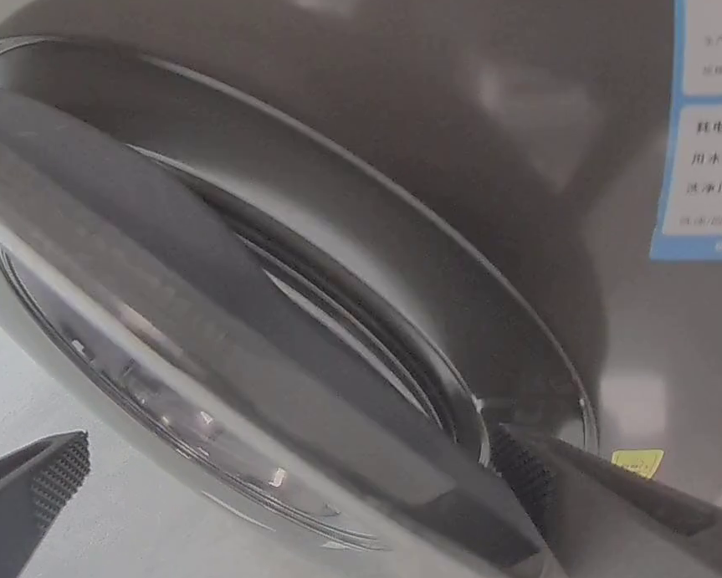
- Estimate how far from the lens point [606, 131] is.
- Somewhere near 2.8 in.
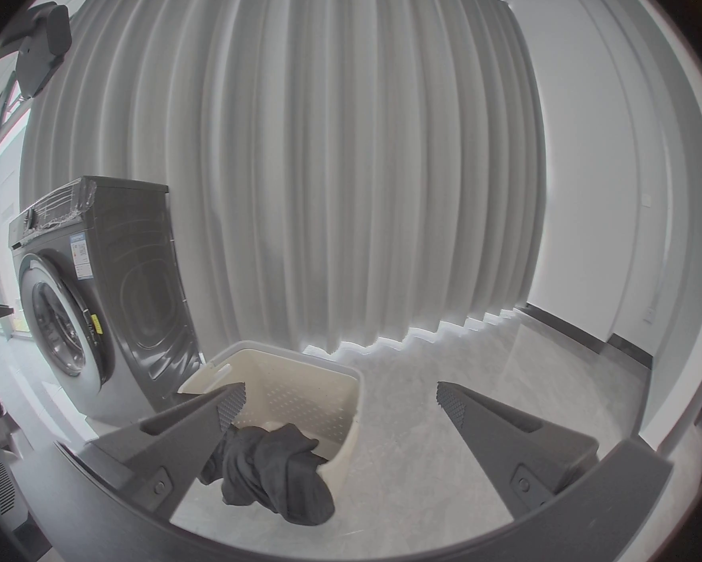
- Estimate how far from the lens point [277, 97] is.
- Somewhere near 23.4 in.
